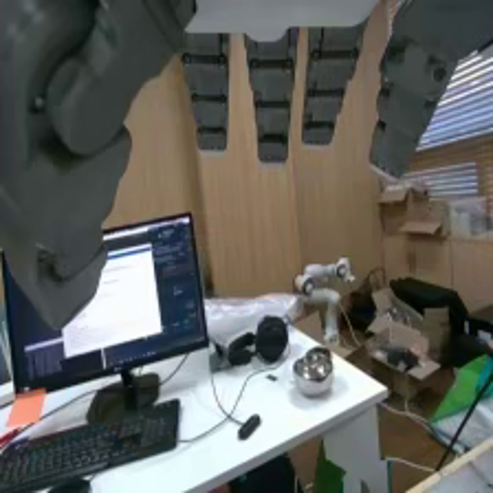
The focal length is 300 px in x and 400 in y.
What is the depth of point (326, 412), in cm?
72.7
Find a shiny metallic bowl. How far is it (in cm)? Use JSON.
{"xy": [313, 375], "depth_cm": 79.4}
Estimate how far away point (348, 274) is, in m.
2.73
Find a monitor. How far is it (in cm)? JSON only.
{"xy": [146, 307], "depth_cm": 92.0}
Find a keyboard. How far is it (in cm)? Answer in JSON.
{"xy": [58, 458], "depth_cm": 71.7}
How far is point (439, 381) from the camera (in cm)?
201.8
